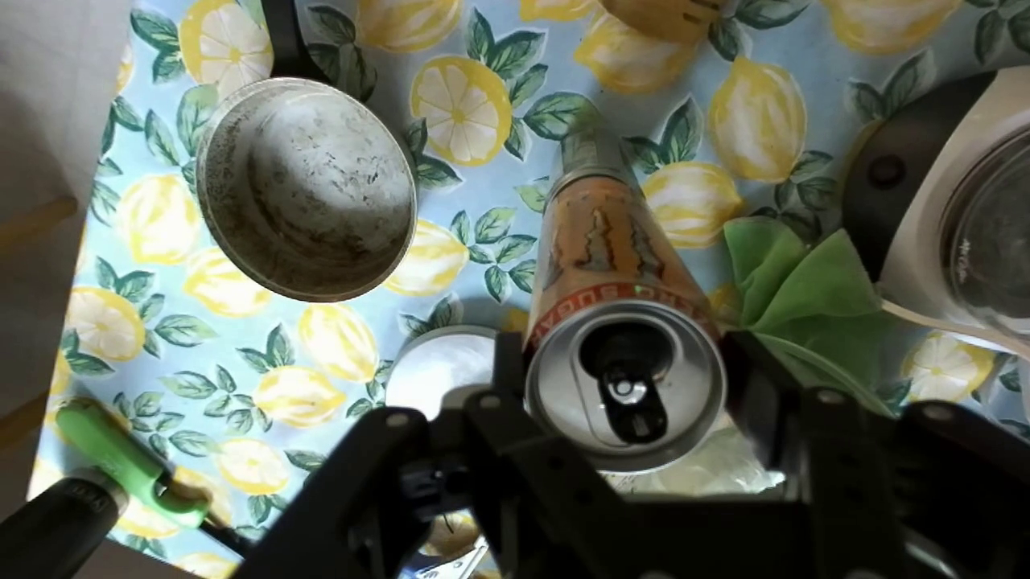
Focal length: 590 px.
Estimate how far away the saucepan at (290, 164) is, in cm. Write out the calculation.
True size ≈ 14.9 cm
Endpoints: (208, 227), (367, 107)
Size in pixels = √((367 - 208)² + (227 - 107)²) = 199 px
Distance from the camera = focal length · true size / size in pixels = 590 · 14.9 / 199 = 44.2 cm
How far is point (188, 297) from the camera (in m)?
0.53
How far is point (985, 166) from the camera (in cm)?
38.2
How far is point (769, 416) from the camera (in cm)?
13.4
